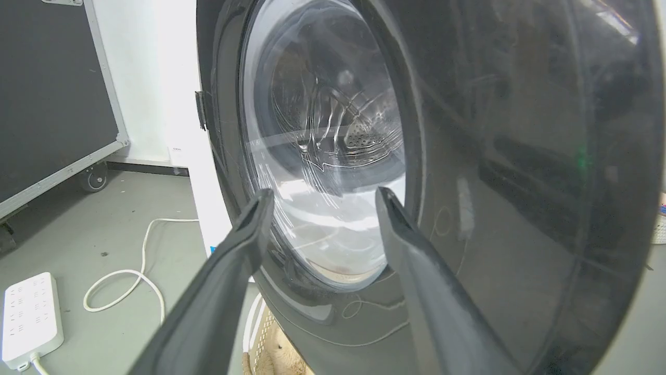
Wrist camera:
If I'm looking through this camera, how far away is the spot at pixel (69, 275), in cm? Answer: 67.0 cm
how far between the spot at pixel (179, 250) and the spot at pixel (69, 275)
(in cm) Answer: 28.7 cm
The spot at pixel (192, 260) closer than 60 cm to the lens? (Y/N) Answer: N
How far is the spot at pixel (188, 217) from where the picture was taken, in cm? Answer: 91.0 cm
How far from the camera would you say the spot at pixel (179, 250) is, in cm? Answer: 77.2 cm
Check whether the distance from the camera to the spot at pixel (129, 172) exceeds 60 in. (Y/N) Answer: N
